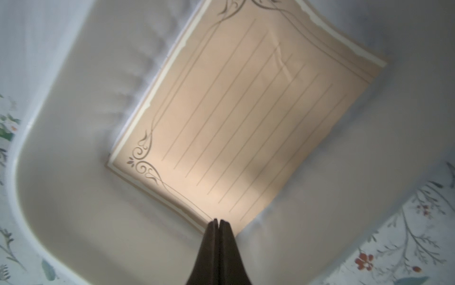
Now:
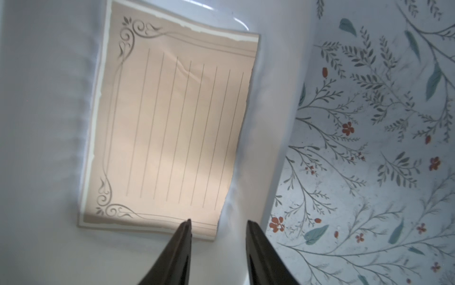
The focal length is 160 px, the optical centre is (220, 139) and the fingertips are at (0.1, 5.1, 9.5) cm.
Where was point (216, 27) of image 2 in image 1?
[337, 29]
